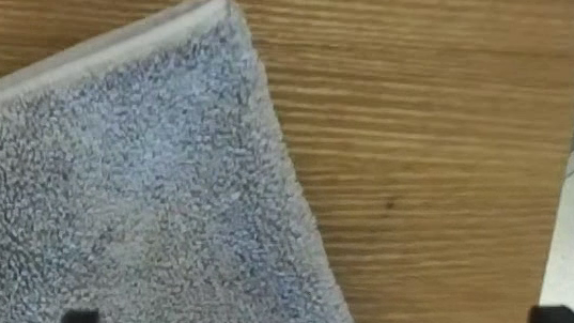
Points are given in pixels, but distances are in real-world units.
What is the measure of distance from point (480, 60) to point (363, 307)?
10.8cm

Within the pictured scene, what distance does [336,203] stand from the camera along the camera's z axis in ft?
1.050

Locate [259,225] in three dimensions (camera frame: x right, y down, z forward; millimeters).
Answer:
(-11, 24, 293)

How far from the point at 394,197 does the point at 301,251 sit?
0.161 ft

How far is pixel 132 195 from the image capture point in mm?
286

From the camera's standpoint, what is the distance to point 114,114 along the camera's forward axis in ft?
0.899

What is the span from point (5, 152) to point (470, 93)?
0.179 meters

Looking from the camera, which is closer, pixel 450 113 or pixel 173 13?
pixel 173 13

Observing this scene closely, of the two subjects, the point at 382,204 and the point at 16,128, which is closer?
the point at 16,128

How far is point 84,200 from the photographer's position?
0.927ft

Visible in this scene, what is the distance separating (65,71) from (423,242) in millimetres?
159

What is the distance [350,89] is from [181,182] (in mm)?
76

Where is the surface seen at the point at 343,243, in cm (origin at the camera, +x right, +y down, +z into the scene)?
(2.3, 3.4, 32.3)

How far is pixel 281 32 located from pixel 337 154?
52 millimetres

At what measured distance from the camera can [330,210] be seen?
1.052 ft

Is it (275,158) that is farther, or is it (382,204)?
(382,204)

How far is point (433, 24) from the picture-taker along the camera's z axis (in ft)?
1.032

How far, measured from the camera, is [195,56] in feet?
0.886

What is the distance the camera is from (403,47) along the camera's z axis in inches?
12.36

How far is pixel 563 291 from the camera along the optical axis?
46.87 inches

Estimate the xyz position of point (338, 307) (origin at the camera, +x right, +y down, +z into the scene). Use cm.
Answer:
(2.0, 5.8, 31.0)
